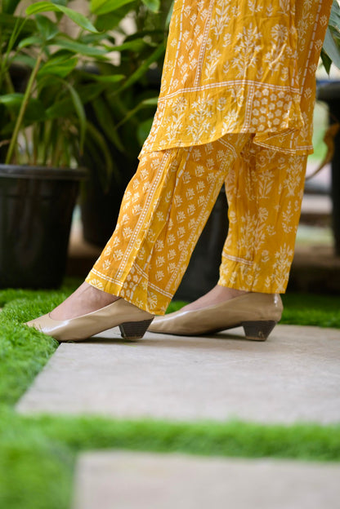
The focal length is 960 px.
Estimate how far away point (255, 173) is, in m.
1.712
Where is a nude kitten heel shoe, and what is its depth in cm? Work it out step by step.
Position in the image: (225, 317)
Opposite edges: (149, 327), (281, 311)
Size in pixels = √((281 − 149)² + (327 − 311)²) = 133 px
Actual size ≈ 24.2 cm
Depth = focal length × actual size ÷ size in pixels = 960 × 24.2 ÷ 133 = 174.7 cm
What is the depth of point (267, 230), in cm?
171.0
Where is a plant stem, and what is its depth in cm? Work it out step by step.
Position in the image: (23, 109)
Opposite edges: (6, 163), (42, 51)
Size in pixels = √((42 − 6)² + (163 − 51)²) = 118 px
Actual size ≈ 25.9 cm
Depth = focal length × actual size ÷ size in pixels = 960 × 25.9 ÷ 118 = 210.7 cm
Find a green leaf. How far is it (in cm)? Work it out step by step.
Position in the image: (79, 114)
Opposite edges: (71, 85), (82, 152)
Size in pixels = √((82 − 71)² + (152 − 85)²) = 68 px
Actual size ≈ 14.9 cm
Depth = focal length × actual size ÷ size in pixels = 960 × 14.9 ÷ 68 = 210.4 cm
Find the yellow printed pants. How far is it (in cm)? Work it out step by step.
Position in the image: (185, 215)
Opposite edges: (87, 276), (303, 176)
Size in pixels = √((303 − 87)² + (276 − 176)²) = 238 px
Actual size ≈ 39.5 cm
Depth = focal length × actual size ÷ size in pixels = 960 × 39.5 ÷ 238 = 159.3 cm
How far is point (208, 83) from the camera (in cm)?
153.7
